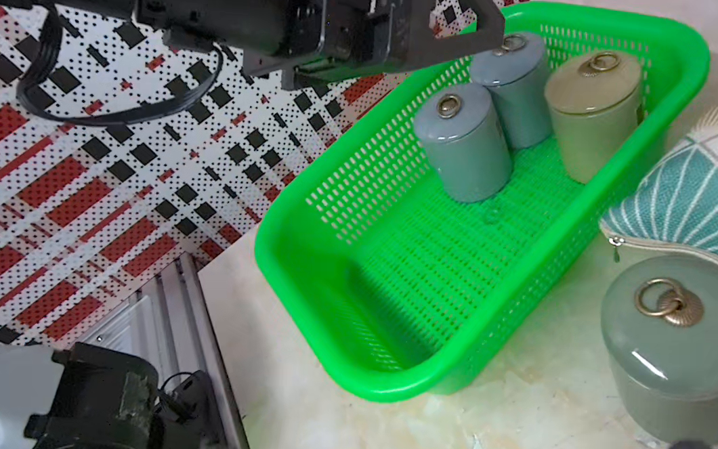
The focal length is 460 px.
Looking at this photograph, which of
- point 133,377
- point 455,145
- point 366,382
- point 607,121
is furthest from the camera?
point 455,145

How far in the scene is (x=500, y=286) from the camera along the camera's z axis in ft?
0.911

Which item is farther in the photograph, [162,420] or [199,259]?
[199,259]

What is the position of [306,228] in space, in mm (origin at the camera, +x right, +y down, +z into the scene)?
(-46, 3, 459)

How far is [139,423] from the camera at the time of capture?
0.350m

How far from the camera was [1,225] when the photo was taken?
1.840 feet

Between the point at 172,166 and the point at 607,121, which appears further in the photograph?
the point at 172,166

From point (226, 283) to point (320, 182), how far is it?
0.681ft

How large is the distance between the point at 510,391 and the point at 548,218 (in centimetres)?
15.4

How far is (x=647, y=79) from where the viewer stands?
1.209ft

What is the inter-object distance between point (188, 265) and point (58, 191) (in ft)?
0.511

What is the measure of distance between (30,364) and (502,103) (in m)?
0.410

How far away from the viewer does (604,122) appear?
33.9 cm

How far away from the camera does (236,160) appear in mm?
637

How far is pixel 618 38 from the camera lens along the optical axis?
1.239 feet

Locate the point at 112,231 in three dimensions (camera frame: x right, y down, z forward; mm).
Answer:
(-287, 8, 613)

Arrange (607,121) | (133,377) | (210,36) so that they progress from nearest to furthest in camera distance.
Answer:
1. (210,36)
2. (607,121)
3. (133,377)

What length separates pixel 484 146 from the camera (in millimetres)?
407

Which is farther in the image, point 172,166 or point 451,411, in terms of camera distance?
point 172,166

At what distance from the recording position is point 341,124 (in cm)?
68.2

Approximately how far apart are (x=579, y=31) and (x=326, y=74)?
317 mm

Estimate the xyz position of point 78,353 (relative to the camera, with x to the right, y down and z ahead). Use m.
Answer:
(-0.190, 0.084, 0.361)

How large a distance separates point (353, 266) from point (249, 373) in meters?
0.141
